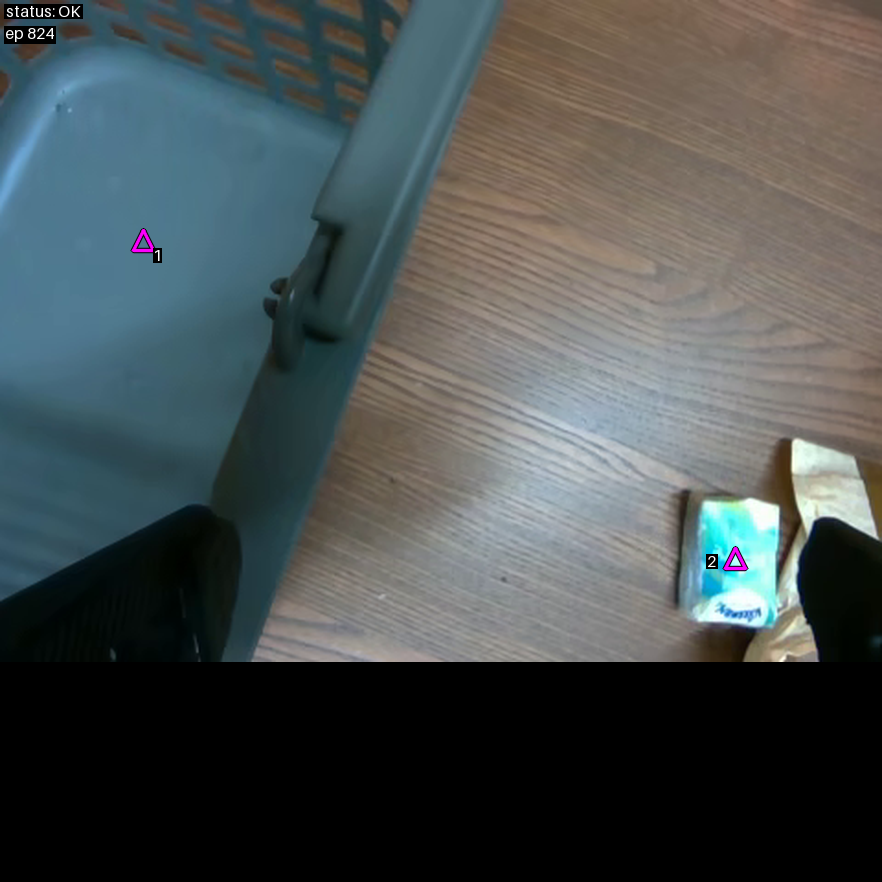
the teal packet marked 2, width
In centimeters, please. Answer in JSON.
{"result_cm": 5.6}
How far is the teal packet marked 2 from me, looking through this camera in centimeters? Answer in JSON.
{"result_cm": 35.1}
